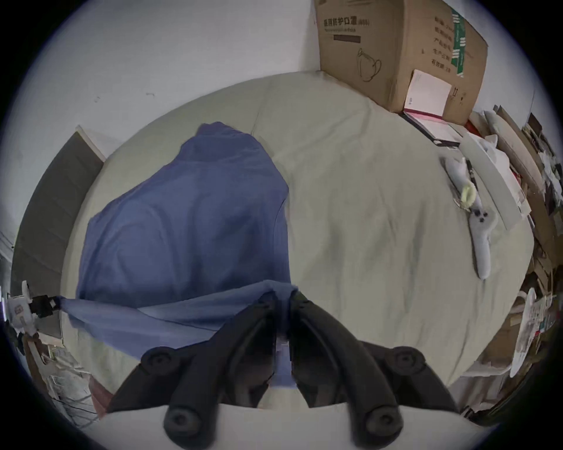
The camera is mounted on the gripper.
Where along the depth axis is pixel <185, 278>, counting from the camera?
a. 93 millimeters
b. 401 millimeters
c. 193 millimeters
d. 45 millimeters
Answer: c
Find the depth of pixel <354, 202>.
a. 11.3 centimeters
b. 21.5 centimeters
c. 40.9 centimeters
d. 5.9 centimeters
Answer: b
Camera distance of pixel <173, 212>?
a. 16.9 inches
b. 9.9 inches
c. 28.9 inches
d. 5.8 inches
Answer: b
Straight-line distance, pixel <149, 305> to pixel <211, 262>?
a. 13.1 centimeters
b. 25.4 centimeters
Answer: a
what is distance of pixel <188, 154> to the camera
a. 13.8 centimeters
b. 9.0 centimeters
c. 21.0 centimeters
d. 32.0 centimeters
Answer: d
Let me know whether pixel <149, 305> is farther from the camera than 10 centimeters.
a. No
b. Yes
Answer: b
